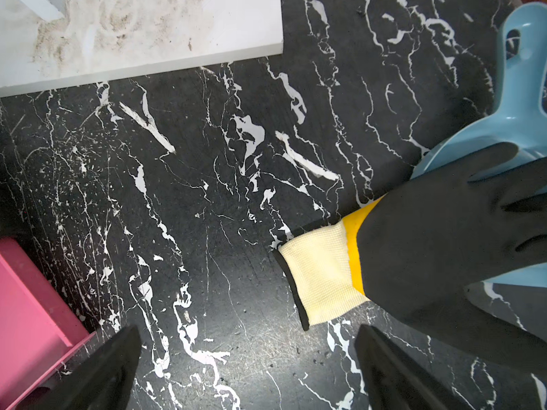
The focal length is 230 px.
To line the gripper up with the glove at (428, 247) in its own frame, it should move 14 cm right and 2 cm down.
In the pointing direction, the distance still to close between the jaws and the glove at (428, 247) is 9 cm.
